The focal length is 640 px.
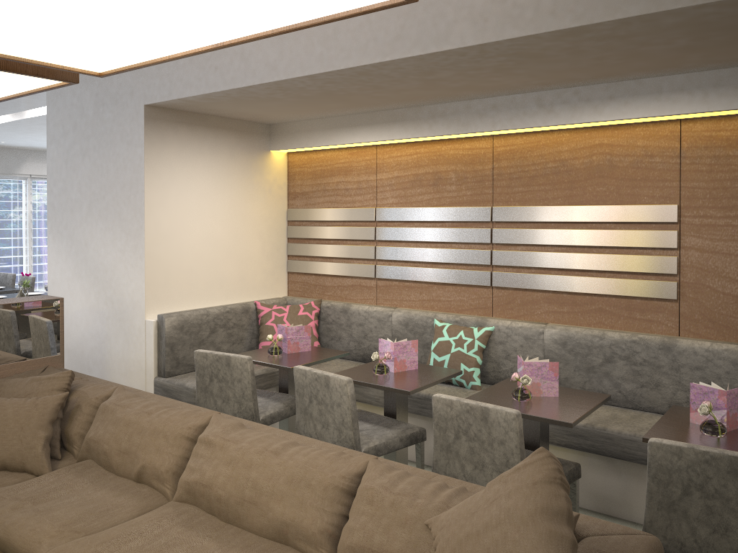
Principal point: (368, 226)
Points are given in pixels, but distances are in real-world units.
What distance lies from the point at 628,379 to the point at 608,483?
537mm

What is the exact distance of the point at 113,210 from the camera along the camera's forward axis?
4.26 meters

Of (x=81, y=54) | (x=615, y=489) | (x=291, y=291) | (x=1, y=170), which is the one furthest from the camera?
(x=1, y=170)

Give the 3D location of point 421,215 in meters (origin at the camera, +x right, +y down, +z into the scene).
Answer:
(0.35, -0.07, 4.29)

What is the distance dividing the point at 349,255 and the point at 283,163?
37.8 inches

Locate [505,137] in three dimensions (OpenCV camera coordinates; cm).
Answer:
(84, -55, 394)

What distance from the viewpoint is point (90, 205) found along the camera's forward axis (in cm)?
443

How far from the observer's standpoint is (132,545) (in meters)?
2.07

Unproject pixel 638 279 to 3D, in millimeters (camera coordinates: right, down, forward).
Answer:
(1463, 290, 3463)

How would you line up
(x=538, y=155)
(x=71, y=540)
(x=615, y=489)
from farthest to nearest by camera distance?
1. (x=538, y=155)
2. (x=615, y=489)
3. (x=71, y=540)

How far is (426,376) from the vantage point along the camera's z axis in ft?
10.6

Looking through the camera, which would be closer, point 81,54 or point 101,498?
point 81,54

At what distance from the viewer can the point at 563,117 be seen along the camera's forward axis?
11.6ft

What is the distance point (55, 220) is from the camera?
4.73 m

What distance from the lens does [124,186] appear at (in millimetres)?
4175

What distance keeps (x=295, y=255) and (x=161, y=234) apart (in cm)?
118

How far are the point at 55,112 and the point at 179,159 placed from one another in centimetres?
121

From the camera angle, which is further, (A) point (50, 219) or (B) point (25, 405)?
(A) point (50, 219)

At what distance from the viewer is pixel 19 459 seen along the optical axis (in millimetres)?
2679

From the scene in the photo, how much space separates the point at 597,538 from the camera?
167cm

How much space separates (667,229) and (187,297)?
3.00 m

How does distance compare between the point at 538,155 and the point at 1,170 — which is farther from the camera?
the point at 1,170

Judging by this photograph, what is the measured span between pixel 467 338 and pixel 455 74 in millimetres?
1571
